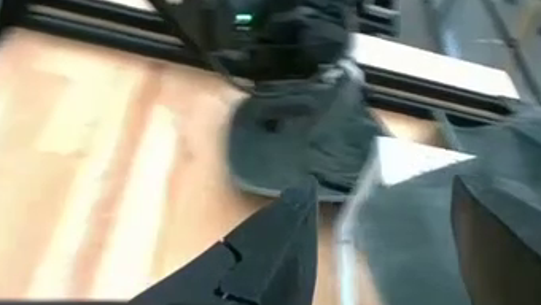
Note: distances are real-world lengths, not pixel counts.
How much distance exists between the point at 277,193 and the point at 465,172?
24.5cm

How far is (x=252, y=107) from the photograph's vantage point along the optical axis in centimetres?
61.0

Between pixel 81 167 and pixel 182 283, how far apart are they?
1.637 feet

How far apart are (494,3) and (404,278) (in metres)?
3.387

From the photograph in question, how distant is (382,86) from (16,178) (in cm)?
47.1

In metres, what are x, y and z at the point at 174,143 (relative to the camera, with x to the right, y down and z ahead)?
(-0.103, -0.011, 0.582)

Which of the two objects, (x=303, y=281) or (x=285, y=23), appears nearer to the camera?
(x=303, y=281)

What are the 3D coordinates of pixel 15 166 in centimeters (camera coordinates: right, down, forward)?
(-23.8, 1.1, 51.6)

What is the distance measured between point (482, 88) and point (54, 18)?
63.6cm

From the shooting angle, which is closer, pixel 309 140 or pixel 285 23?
pixel 285 23

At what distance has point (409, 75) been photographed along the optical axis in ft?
2.478

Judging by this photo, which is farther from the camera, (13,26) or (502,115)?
(502,115)

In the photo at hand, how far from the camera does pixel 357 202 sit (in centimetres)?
52.6

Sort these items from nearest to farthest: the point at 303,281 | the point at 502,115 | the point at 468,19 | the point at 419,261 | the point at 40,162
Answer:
1. the point at 303,281
2. the point at 419,261
3. the point at 40,162
4. the point at 502,115
5. the point at 468,19

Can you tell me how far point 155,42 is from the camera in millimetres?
666

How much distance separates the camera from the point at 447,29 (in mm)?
2673

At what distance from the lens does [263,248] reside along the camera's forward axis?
0.240 ft

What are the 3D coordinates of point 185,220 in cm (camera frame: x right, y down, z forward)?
(-8.0, 6.4, 51.9)

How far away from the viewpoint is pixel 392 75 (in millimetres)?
746

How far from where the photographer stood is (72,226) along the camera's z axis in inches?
19.18

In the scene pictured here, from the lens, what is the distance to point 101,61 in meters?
0.641

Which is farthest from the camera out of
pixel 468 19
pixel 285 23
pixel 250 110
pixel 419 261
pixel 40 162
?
pixel 468 19

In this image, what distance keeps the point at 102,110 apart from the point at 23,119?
0.077 m
